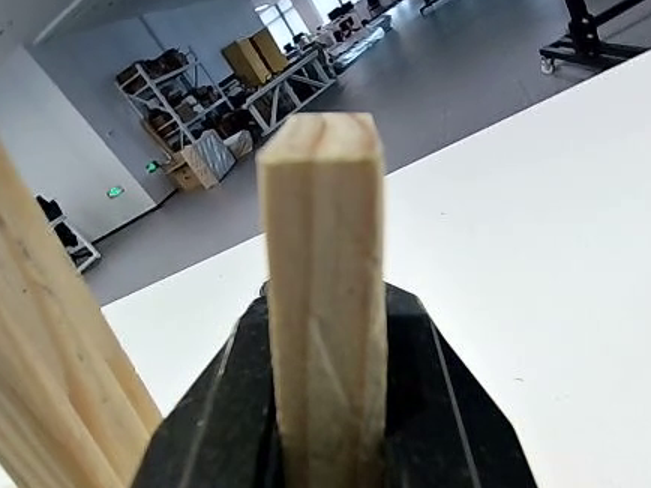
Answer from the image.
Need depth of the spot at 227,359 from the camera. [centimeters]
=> 6.6
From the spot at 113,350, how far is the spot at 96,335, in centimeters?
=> 0.6
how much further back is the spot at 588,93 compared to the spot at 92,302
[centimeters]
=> 22.4
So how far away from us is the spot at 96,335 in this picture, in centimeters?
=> 11.1
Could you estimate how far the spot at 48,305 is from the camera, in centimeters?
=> 10.0
